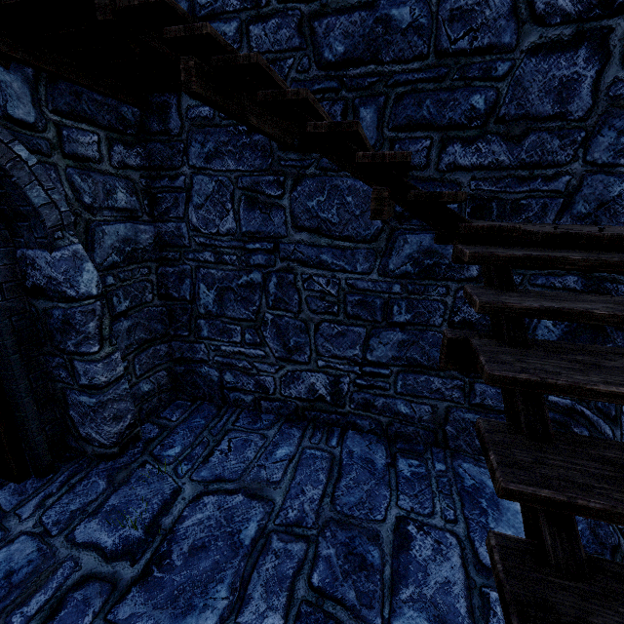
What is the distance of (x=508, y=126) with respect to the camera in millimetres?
3279

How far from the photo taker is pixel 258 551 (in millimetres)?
3170

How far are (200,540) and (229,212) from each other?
396 centimetres

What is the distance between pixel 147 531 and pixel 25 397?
2.09 m

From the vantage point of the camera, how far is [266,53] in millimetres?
3678

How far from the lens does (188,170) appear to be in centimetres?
436

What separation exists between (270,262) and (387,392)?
254 cm

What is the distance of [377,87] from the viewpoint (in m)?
3.48

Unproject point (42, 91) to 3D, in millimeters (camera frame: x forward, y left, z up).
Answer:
(3143, 2715, 2224)

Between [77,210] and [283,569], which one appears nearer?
[283,569]

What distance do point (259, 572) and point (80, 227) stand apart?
419 centimetres

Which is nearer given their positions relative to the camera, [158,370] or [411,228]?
[411,228]

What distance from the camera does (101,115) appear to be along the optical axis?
377 centimetres

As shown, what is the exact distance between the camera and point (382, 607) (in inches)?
108

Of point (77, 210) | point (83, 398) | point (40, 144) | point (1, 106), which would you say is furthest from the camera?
point (83, 398)

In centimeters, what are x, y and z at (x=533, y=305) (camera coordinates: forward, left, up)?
(138, -98, 3)

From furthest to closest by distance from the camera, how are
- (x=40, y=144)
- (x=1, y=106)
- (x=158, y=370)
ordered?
(x=158, y=370) → (x=40, y=144) → (x=1, y=106)

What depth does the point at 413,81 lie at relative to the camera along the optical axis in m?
3.38

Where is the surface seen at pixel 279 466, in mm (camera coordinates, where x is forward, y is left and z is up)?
(4215, 441, -2088)

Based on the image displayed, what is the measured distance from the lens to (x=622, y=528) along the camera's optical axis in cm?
303

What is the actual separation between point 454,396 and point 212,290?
3873 millimetres

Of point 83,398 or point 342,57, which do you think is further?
point 83,398

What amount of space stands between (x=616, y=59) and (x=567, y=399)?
3570mm
